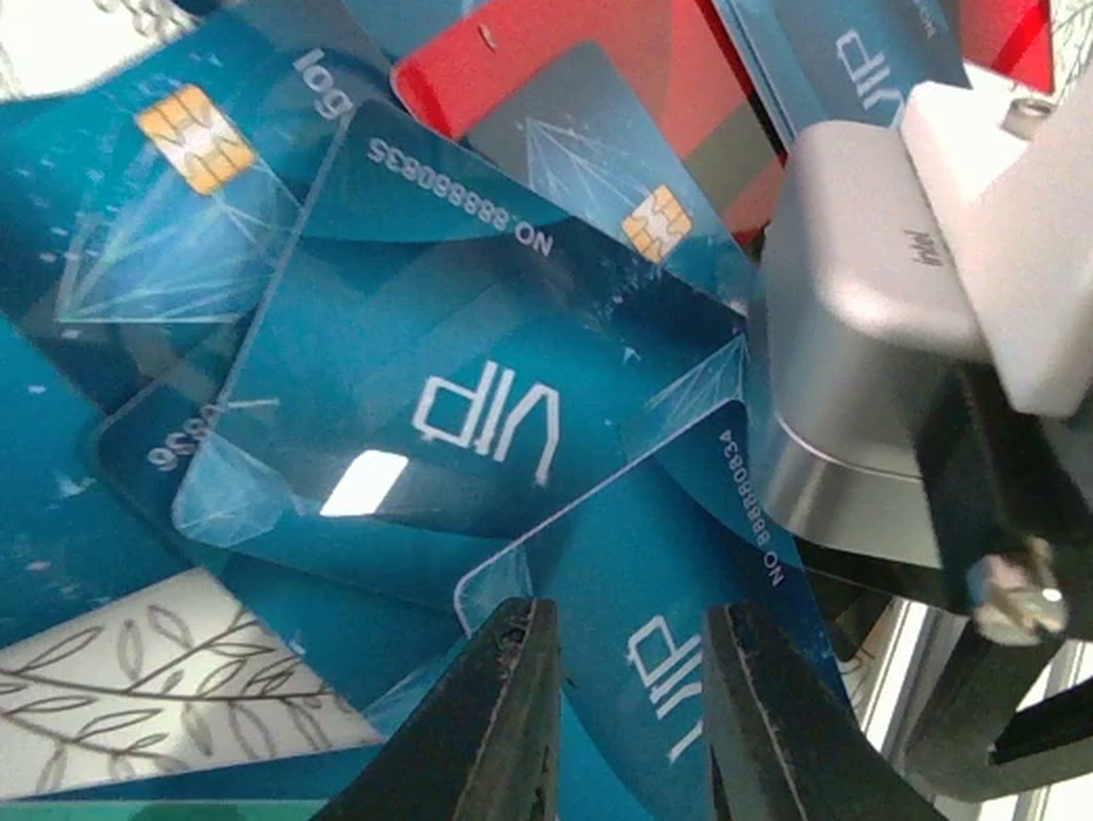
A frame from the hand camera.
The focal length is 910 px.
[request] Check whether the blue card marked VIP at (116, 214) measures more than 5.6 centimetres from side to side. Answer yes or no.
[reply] No
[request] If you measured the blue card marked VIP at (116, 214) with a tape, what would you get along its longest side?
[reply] 5.2 centimetres
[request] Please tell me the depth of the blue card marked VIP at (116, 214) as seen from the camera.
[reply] 9.9 centimetres
